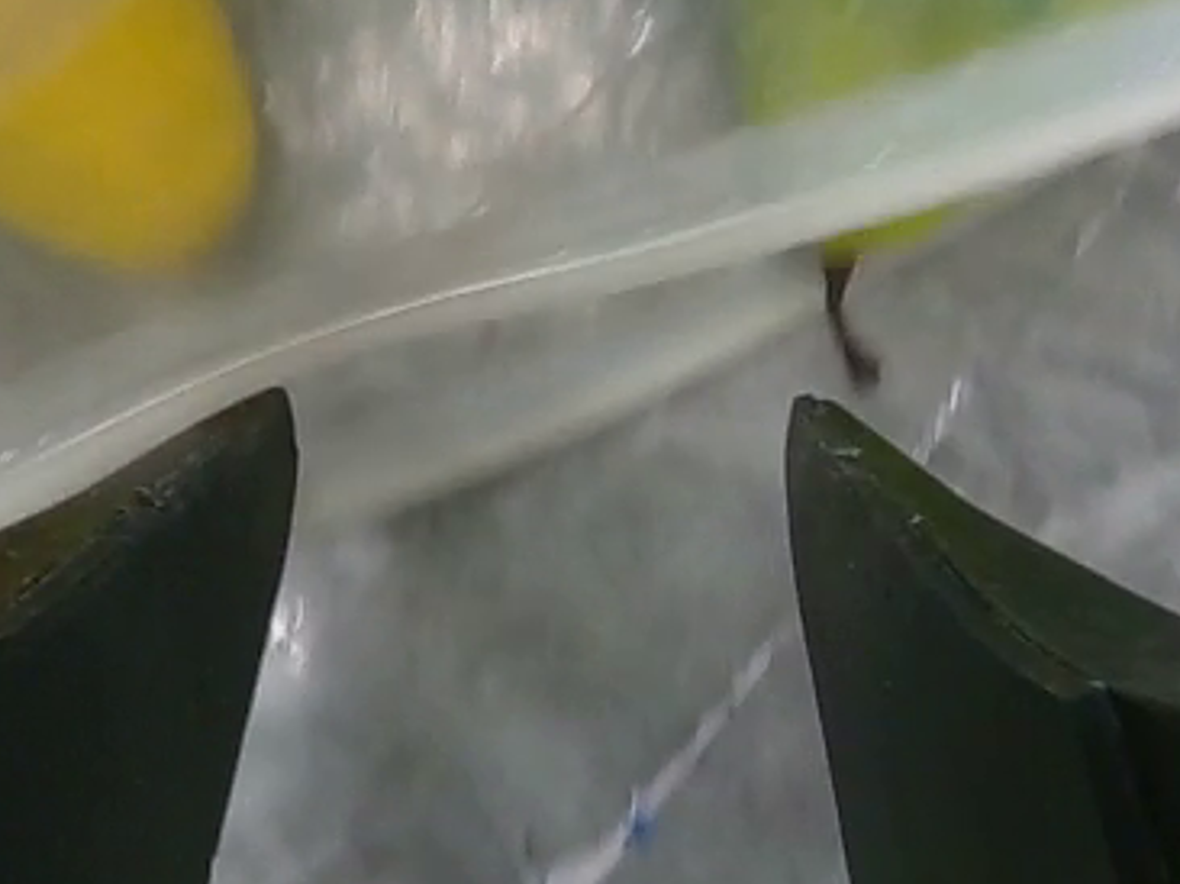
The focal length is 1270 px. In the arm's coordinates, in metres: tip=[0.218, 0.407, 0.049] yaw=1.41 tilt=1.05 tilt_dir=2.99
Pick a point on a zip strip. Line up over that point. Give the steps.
Zip strip: pixel (588, 282)
Spot straight below the gripper: (549, 445)
Offset right in the image ≈ 0.006 m
Offset up in the image ≈ 0.024 m
Image right, in the arm's axes = (cos(yaw), sin(yaw)) = (cos(1.41), sin(1.41)) = (0.160, 0.987)
Image up, in the arm's axes = (-sin(yaw), cos(yaw)) = (-0.987, 0.160)
Move = offset right × image right + offset up × image up = 0.006 × (0.160, 0.987) + 0.024 × (-0.987, 0.160) = (-0.023, 0.010) m
Target = tip + move = (0.218, 0.407) + (-0.023, 0.010) = (0.195, 0.417) m
Length of the move = √((-0.023)² + 0.010²) = 0.025 m
Lined up to begin with (within 0.02 m)? 0.025 ≥ 0.02, so no
